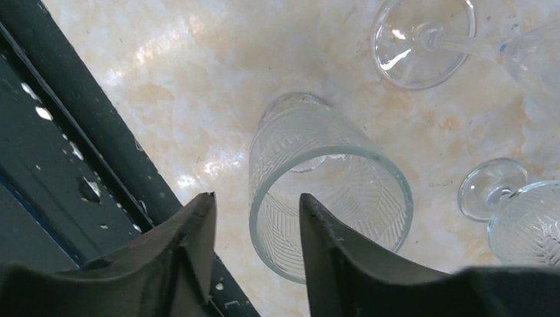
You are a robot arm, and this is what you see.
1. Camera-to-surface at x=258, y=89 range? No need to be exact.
0.22 m
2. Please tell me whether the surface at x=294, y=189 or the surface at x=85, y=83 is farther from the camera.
The surface at x=294, y=189
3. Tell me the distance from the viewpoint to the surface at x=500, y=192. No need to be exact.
0.27 m
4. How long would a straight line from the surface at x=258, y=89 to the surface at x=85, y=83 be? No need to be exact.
0.12 m
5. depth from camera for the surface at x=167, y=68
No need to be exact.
0.21 m
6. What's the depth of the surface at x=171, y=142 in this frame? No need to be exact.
0.23 m
